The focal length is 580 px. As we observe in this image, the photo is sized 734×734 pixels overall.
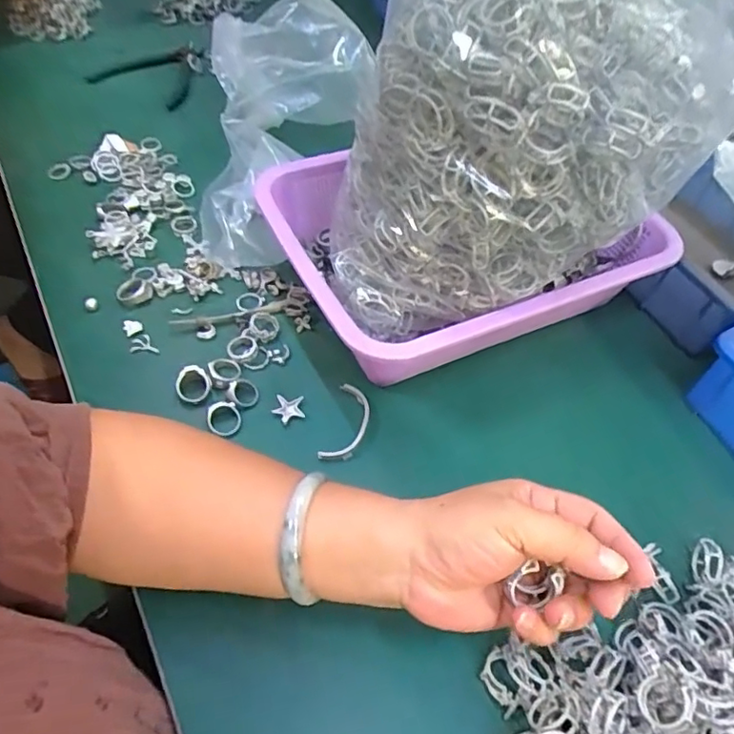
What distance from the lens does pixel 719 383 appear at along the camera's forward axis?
423 millimetres

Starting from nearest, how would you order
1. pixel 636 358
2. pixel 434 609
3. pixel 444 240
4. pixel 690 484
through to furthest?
pixel 434 609 < pixel 444 240 < pixel 690 484 < pixel 636 358

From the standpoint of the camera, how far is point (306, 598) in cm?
29.4

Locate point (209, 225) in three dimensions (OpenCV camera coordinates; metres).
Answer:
(-0.138, -0.124, 0.503)

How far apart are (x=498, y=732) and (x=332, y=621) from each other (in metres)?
0.105

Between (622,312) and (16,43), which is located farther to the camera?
(16,43)

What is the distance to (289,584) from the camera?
0.936ft

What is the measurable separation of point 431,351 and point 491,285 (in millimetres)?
58

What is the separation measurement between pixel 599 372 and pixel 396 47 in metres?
0.301

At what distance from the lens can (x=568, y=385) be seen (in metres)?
0.464

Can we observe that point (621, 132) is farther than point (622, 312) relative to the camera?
No

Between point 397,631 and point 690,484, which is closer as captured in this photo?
point 397,631

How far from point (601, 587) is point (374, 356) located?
0.586 ft

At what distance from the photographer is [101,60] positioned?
66.8 cm

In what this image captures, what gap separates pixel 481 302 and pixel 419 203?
0.088 meters

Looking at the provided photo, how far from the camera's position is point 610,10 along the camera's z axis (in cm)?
29.0

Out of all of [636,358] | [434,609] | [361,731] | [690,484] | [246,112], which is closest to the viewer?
[434,609]

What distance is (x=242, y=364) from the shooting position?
1.445ft

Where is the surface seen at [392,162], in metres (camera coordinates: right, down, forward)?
(0.016, -0.127, 0.356)

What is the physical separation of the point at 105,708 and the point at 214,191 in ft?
1.312

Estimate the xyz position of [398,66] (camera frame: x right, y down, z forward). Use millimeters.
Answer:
(17, -164, 314)

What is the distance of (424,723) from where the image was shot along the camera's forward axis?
31.0cm

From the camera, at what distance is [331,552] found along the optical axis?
28.3 cm
